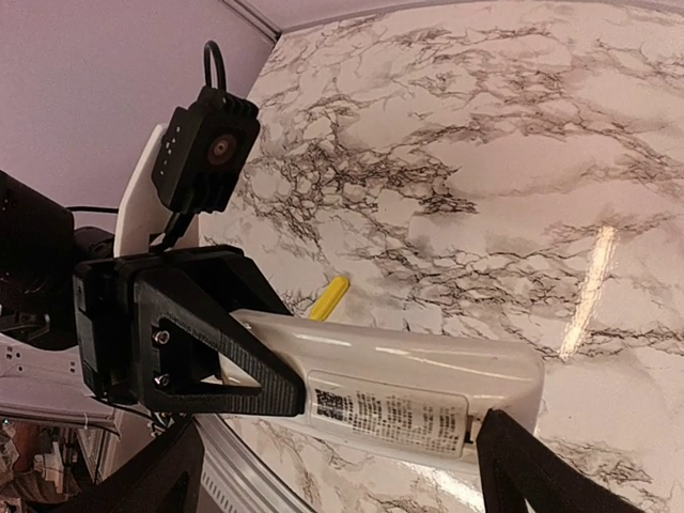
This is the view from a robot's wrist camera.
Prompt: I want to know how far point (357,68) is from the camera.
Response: 0.527 metres.

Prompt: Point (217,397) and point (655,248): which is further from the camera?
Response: Point (655,248).

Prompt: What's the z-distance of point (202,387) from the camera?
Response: 0.146 metres.

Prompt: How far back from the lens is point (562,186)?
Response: 0.302 metres.

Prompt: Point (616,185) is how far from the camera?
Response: 0.268 metres.

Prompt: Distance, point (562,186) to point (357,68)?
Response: 0.366 metres.

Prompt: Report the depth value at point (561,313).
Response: 0.277 metres.

